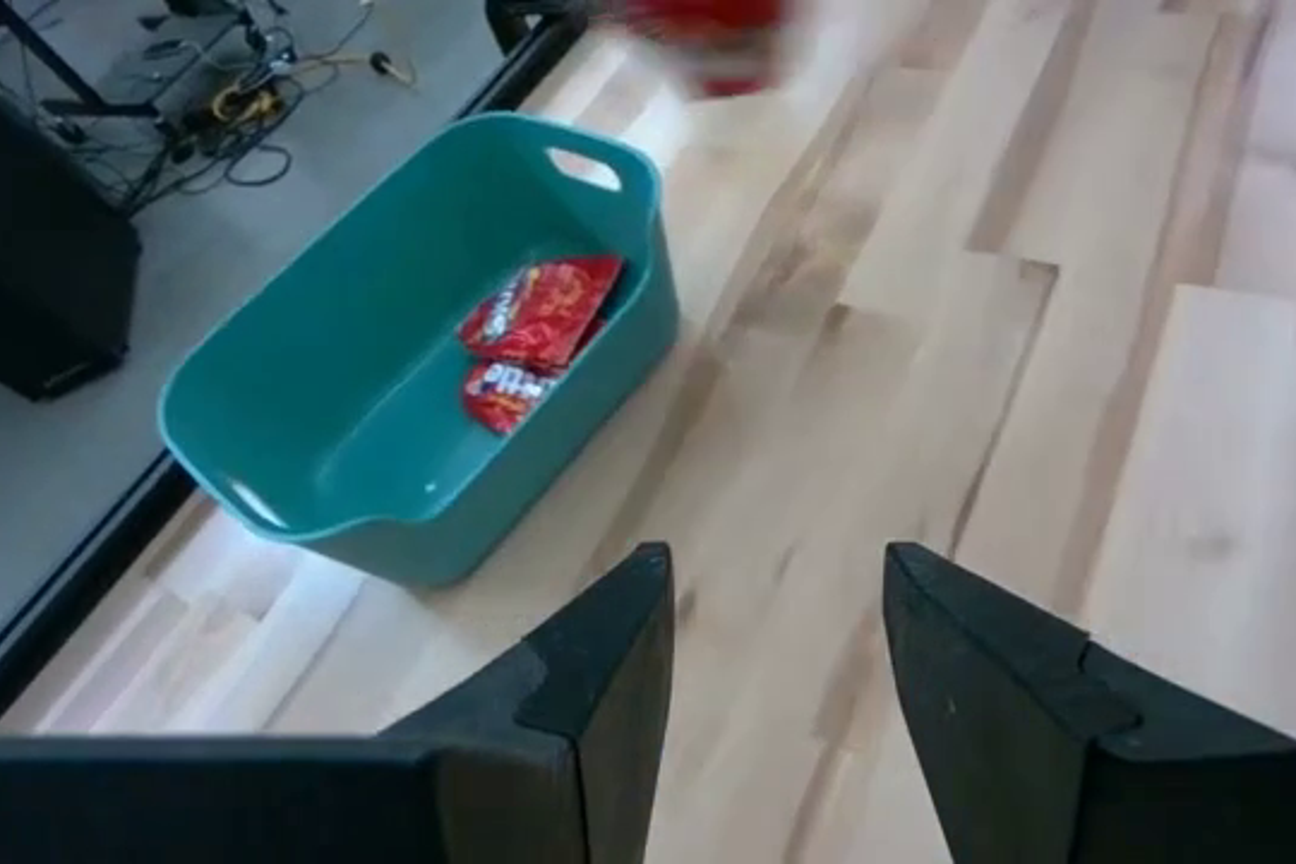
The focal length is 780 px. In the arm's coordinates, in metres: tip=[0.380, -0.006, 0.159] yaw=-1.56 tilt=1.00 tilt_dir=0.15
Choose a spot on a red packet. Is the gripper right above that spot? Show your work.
Red packet: at (524, 327)
Going straight down, the gripper lands at: (862, 810)
Gap right in the image ≈ -0.130 m
Gap up in the image ≈ 0.206 m
Image right, in the arm's axes = (cos(yaw), sin(yaw)) = (cos(-1.56), sin(-1.56)) = (0.011, -1.000)
Image up, in the arm's axes = (-sin(yaw), cos(yaw)) = (1.000, 0.011)
Move = gap right * image right + gap up * image up = -0.130 * (0.011, -1.000) + 0.206 * (1.000, 0.011) = (0.205, 0.132) m
New position = tip + move = (0.380, -0.006) + (0.205, 0.132) = (0.585, 0.126) m
Length of the move = sqrt(0.205^2 + 0.132^2) = 0.244 m
Lined up (within 0.02 m)? 0.244 >= 0.02, so no
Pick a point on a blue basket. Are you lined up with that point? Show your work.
Blue basket: at (322, 433)
Going straight down, the gripper lands at: (862, 810)
Gap right in the image ≈ -0.238 m
Gap up in the image ≈ 0.176 m
Image right, in the arm's axes = (cos(yaw), sin(yaw)) = (cos(-1.56), sin(-1.56)) = (0.011, -1.000)
Image up, in the arm's axes = (-sin(yaw), cos(yaw)) = (1.000, 0.011)
Move = gap right * image right + gap up * image up = -0.238 * (0.011, -1.000) + 0.176 * (1.000, 0.011) = (0.173, 0.240) m
New position = tip + move = (0.380, -0.006) + (0.173, 0.240) = (0.553, 0.234) m
Length of the move = sqrt(0.173^2 + 0.240^2) = 0.296 m
Lined up (within 0.02 m)? 0.296 >= 0.02, so no
